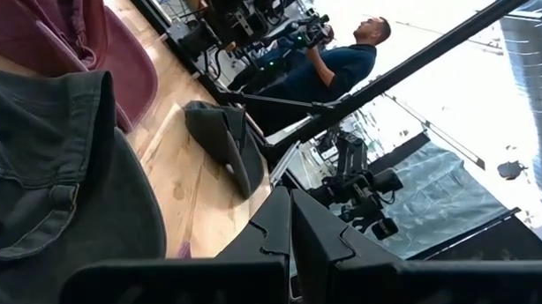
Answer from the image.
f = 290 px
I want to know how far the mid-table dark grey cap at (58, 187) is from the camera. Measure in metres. 0.212 metres
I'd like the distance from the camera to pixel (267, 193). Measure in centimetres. 66.3 centimetres
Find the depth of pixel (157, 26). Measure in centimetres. 69.3 centimetres
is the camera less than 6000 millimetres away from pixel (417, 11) Yes
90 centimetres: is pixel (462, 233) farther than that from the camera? Yes
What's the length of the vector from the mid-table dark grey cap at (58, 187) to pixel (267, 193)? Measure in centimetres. 48.0 centimetres
